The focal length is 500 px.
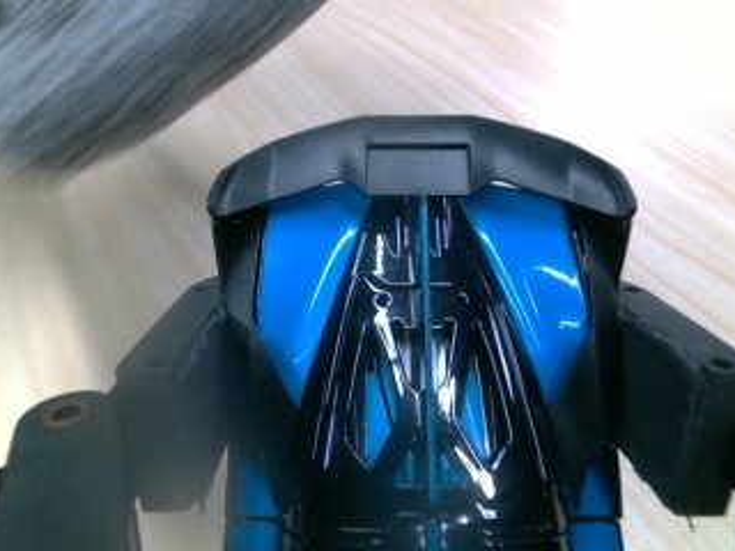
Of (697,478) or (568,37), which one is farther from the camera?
(568,37)

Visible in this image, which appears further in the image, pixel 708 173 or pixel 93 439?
pixel 708 173

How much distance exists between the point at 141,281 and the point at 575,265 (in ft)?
0.56

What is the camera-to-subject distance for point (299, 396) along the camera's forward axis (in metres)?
0.07

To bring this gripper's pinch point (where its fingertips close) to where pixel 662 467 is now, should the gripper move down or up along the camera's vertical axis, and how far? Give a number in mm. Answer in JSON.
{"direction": "down", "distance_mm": 20}

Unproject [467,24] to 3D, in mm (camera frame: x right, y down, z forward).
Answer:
(54, -137, 272)

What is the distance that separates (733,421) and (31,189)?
27.3 cm

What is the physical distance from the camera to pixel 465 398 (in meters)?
0.07

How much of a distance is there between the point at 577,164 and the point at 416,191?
24mm

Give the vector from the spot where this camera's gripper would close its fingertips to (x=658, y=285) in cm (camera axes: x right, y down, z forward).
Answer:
(9.2, -0.3, 6.0)

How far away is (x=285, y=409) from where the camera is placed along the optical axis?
74mm

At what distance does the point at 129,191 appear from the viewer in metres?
0.23

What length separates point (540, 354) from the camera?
0.07 m

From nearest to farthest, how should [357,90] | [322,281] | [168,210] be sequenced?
[322,281] < [168,210] < [357,90]

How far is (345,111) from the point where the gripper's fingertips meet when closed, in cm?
15.5

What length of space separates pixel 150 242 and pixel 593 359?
0.18 m

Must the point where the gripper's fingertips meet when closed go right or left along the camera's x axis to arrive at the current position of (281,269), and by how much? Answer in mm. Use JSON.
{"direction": "left", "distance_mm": 21}

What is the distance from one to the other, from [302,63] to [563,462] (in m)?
0.25

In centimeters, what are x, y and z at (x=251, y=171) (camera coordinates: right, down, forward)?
(-1.8, -1.6, 7.7)

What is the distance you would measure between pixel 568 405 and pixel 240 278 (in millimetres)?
53

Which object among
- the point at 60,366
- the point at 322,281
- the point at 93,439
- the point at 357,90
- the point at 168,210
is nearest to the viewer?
the point at 93,439

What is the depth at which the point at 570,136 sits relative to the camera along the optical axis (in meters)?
0.22

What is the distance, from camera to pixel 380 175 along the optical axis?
0.08 meters

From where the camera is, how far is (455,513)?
7.1cm

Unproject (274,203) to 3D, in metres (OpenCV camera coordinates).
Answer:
(-0.015, -0.011, 0.078)

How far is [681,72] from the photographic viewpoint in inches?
9.16
